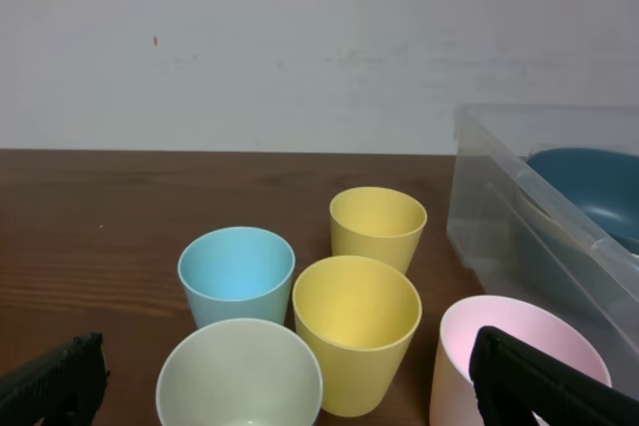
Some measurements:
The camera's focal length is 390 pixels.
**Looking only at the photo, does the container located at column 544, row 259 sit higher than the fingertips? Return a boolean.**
True.

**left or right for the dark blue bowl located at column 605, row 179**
Right, I think.

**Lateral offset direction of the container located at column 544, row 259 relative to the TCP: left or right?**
Right, no doubt.

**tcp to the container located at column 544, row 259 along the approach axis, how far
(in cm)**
Still 13.6 cm.

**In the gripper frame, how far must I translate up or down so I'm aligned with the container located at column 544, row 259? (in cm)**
It's 6.2 cm down.

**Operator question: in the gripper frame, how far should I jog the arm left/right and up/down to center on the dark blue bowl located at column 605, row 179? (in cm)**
Shift 31.7 cm right and 6.1 cm down.

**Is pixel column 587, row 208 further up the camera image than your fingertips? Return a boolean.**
True.

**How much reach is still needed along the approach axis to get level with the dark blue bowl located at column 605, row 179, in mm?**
Around 279 mm forward.

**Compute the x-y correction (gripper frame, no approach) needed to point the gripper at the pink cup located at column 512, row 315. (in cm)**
Shift 13.7 cm right and 8.0 cm down.

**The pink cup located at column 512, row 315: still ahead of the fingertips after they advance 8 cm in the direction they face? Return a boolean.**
True

